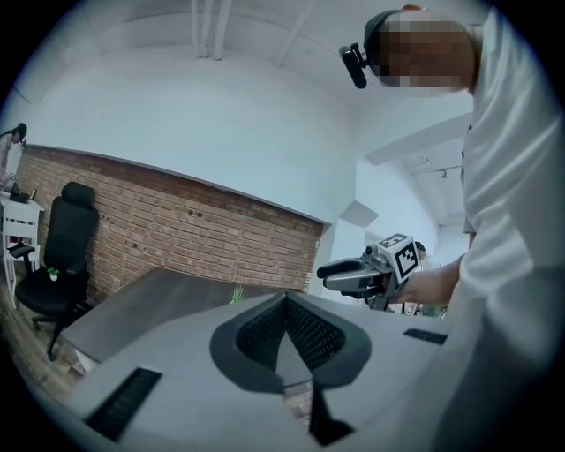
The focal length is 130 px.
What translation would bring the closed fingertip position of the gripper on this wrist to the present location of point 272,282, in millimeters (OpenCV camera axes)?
(-99, 425, 981)

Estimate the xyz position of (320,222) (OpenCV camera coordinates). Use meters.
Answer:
(0.342, -0.040, 1.172)

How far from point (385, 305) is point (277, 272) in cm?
96.4

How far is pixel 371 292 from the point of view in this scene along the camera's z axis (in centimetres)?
22.5

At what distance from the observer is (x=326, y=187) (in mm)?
1145

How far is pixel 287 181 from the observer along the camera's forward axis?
1005mm

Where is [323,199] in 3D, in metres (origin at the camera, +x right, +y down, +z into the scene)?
(0.357, -0.234, 1.130)

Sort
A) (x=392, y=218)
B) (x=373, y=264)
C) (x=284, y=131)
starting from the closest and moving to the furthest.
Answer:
(x=373, y=264) → (x=284, y=131) → (x=392, y=218)

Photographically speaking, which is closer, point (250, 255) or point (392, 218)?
point (250, 255)

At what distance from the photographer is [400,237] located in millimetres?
226

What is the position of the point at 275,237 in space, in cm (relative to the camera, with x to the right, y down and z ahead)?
(-5.9, 9.7, 111.2)

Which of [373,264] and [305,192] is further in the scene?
[305,192]

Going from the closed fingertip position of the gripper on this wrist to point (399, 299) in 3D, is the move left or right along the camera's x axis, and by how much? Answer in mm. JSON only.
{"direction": "right", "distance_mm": 232}

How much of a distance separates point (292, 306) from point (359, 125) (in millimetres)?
1858

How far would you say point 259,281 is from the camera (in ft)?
3.439

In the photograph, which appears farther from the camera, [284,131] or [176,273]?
[284,131]

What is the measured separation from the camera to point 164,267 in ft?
2.555

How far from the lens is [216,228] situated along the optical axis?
93.8 cm

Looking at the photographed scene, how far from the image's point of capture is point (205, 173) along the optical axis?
31.02 inches

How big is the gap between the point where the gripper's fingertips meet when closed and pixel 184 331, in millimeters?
85

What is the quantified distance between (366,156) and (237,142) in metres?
1.189

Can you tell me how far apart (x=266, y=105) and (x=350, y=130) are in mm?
1052

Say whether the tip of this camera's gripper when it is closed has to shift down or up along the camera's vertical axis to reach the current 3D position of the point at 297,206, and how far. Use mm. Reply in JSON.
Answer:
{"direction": "up", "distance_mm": 214}

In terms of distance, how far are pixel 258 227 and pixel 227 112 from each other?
0.980 m

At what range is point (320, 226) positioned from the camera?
1.280 metres

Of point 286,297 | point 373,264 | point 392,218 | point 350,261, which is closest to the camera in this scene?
point 286,297

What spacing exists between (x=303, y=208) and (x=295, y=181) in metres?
0.229
